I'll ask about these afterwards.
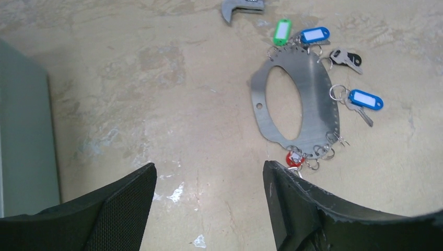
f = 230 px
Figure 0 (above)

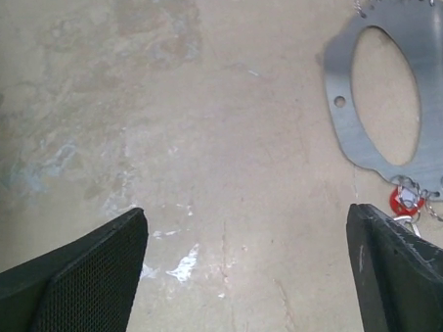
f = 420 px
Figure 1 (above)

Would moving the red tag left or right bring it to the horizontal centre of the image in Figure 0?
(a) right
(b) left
(b)

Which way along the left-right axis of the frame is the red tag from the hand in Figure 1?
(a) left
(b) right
(b)

